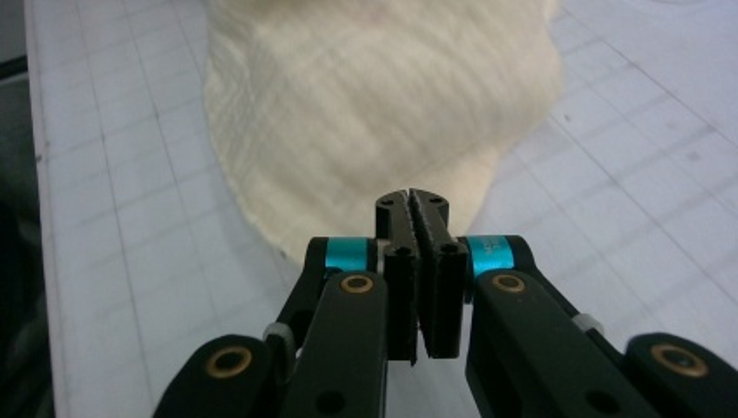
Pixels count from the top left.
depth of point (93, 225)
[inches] 5.5
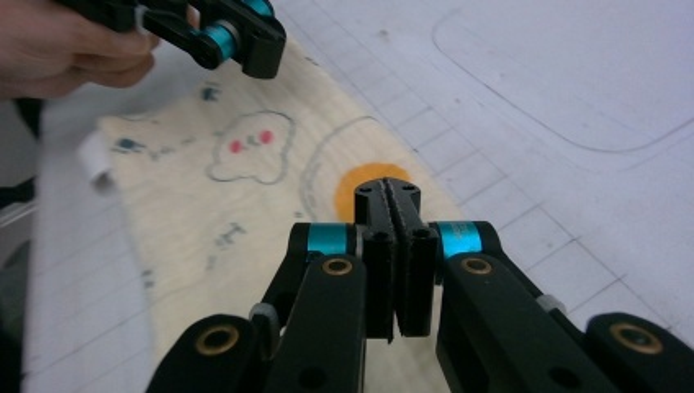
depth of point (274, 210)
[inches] 7.2
